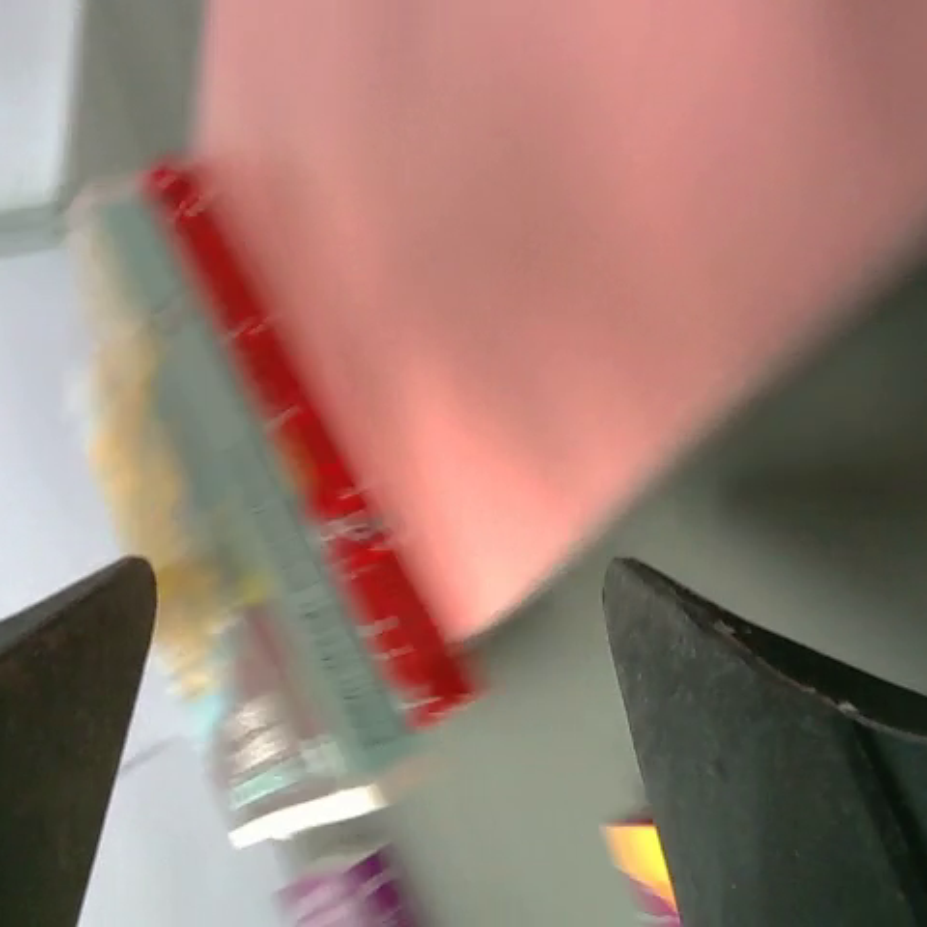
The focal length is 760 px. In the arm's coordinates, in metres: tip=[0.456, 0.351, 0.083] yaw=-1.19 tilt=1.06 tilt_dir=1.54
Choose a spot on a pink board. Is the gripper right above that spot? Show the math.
Pink board: at (636, 172)
Where the gripper would land: (510, 524)
Offset right in the image ≈ 0.023 m
Offset up in the image ≈ 0.075 m
Image right, in the arm's axes = (cos(yaw), sin(yaw)) = (cos(-1.19), sin(-1.19)) = (0.372, -0.928)
Image up, in the arm's axes = (-sin(yaw), cos(yaw)) = (0.928, 0.372)
Move = offset right × image right + offset up × image up = 0.023 × (0.372, -0.928) + 0.075 × (0.928, 0.372) = (0.078, 0.007) m
Goal = tip + move = (0.456, 0.351) + (0.078, 0.007) = (0.534, 0.358) m
Distance to move = √(0.078² + 0.007²) = 0.078 m
Lined up (within 0.02 m)? 0.078 ≥ 0.02, so no
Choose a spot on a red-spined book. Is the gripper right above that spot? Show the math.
Red-spined book: at (412, 651)
Where the gripper would land: (510, 524)
Offset right in the image ≈ -0.017 m
Offset up in the image ≈ -0.045 m
Image right, in the arm's axes = (cos(yaw), sin(yaw)) = (cos(-1.19), sin(-1.19)) = (0.372, -0.928)
Image up, in the arm's axes = (-sin(yaw), cos(yaw)) = (0.928, 0.372)
Move = offset right × image right + offset up × image up = -0.017 × (0.372, -0.928) + (-0.045) × (0.928, 0.372) = (-0.048, -0.001) m
Goal = tip + move = (0.456, 0.351) + (-0.048, -0.001) = (0.408, 0.350) m
Distance to move = √((-0.048)² + (-0.001)²) = 0.048 m
Lined up (within 0.02 m)? 0.048 ≥ 0.02, so no
